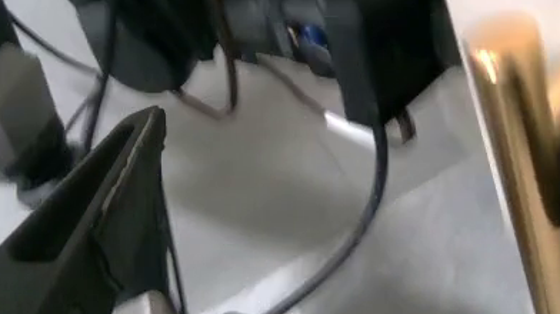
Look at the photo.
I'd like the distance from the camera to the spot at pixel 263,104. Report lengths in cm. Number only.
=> 68.1
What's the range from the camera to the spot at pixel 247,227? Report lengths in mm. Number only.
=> 856
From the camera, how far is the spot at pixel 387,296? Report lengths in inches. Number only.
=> 31.9
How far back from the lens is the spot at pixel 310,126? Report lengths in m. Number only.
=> 0.726
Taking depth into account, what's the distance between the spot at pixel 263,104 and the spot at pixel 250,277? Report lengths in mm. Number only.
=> 426
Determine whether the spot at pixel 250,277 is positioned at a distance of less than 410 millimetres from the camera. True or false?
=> false
